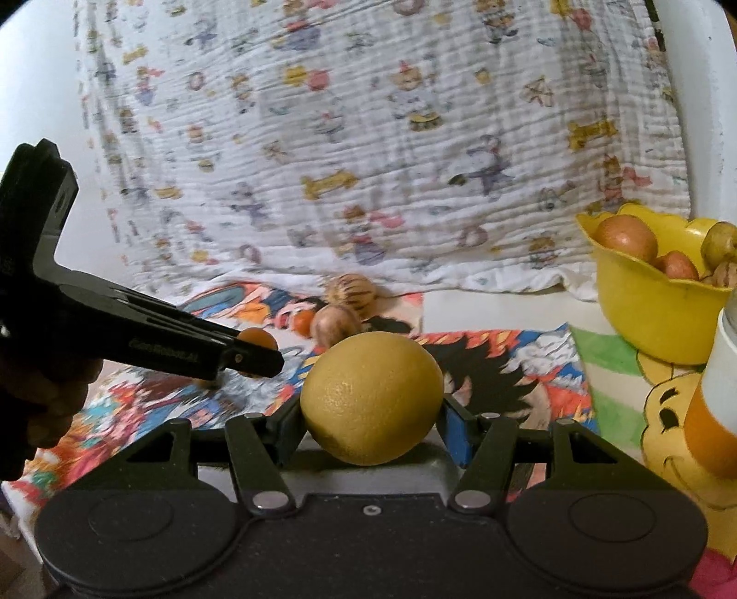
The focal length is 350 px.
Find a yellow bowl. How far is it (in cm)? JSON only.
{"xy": [666, 317], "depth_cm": 19.1}
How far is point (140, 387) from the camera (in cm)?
33.0
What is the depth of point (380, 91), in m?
0.318
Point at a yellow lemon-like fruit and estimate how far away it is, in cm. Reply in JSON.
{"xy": [372, 394], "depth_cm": 11.5}
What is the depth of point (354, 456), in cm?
11.6
